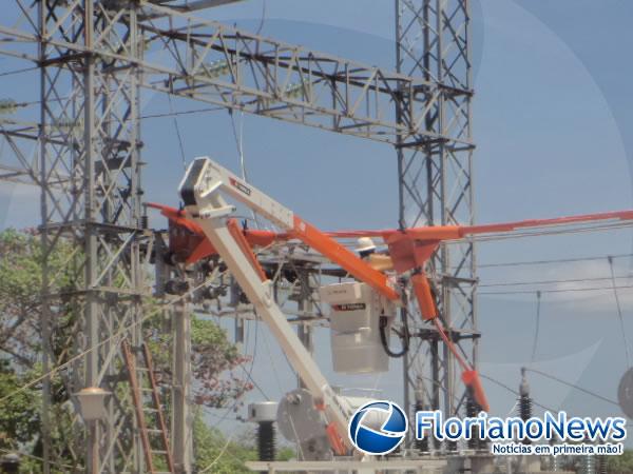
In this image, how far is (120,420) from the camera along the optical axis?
85.3 feet

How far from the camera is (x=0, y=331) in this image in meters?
37.3

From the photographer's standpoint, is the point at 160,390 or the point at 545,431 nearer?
the point at 545,431

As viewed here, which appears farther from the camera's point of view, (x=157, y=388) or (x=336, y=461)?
(x=157, y=388)

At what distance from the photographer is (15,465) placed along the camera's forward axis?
50.4ft

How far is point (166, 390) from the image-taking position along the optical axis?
118 ft

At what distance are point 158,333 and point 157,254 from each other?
12.2 m

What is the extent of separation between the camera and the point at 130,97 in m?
26.0

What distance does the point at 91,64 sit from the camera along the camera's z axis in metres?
25.0

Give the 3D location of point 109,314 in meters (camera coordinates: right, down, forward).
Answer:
(-3.51, 1.31, 25.27)

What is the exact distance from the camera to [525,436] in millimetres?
21812

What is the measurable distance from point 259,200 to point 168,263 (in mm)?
7630

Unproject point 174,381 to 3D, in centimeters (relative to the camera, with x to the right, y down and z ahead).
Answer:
(-266, 272, 2797)

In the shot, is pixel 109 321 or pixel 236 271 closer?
pixel 236 271

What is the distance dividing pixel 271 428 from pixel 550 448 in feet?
18.4

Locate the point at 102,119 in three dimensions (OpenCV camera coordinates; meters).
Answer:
(-3.66, -2.01, 25.56)

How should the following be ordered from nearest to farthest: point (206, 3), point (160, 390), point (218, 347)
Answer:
point (206, 3) → point (160, 390) → point (218, 347)

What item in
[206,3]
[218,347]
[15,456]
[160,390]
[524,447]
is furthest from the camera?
[218,347]

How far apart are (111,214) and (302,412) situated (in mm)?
6478

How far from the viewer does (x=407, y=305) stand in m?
22.8

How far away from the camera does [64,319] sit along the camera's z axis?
29938 mm

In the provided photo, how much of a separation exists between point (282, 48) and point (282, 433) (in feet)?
33.7

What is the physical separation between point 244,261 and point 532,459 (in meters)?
5.68
